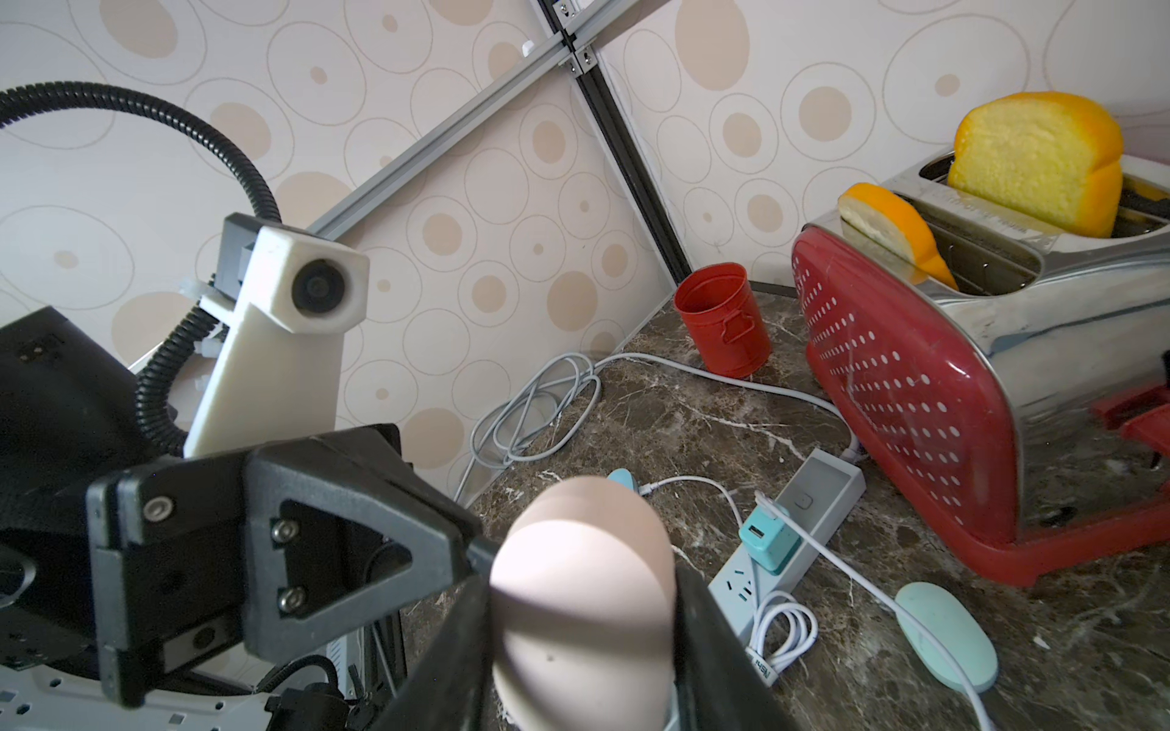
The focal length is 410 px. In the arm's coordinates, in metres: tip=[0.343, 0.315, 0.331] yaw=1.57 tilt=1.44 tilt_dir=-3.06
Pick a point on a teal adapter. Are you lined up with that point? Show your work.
Teal adapter: pixel (769, 541)
Where the gripper would land if it went straight down: (585, 596)
Gap right in the image ≈ 0.025 m
Gap up in the image ≈ 0.139 m
Image right, in the arm's axes = (cos(yaw), sin(yaw)) = (cos(1.57), sin(1.57)) = (0.001, 1.000)
Image up, in the arm's axes = (-sin(yaw), cos(yaw)) = (-1.000, 0.001)
Move = gap right * image right + gap up * image up = 0.025 * (0.001, 1.000) + 0.139 * (-1.000, 0.001) = (-0.139, 0.025) m
Goal = tip + move = (0.343, 0.315) + (-0.139, 0.025) = (0.204, 0.340) m
Length of the move = sqrt((-0.139)^2 + 0.025^2) = 0.141 m
Lined up (within 0.02 m)? 0.141 >= 0.02, so no
